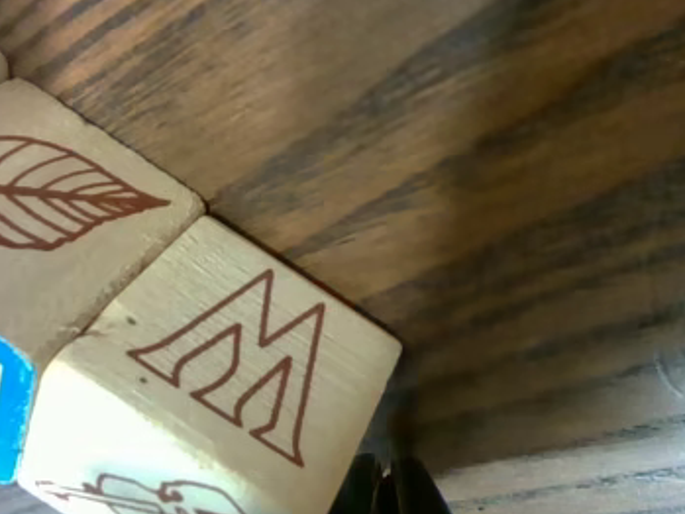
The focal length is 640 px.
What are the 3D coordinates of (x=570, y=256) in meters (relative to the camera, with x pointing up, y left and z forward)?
(0.000, -0.025, 0.068)

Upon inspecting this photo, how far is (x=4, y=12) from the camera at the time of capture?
3.08 inches

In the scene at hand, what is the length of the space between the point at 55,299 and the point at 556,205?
0.053 meters

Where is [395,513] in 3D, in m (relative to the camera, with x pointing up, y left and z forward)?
(-0.030, -0.006, 0.075)

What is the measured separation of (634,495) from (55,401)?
73mm

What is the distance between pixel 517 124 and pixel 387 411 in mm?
48

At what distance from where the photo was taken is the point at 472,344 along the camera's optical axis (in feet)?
0.262

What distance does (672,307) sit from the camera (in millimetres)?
66

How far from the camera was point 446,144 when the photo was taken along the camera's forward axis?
0.066 meters

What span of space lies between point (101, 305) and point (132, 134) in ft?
0.077

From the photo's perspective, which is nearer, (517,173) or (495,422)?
(517,173)

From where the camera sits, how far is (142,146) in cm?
8.2

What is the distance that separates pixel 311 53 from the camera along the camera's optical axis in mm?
66

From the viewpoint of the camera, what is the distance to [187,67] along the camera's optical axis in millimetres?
73

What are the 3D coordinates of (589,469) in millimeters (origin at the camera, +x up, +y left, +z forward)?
(-29, -33, 84)

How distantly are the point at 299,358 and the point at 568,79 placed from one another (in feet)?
0.138

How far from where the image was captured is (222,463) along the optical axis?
0.211 feet

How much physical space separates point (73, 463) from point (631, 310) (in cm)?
6.5

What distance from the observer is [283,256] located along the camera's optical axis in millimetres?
83
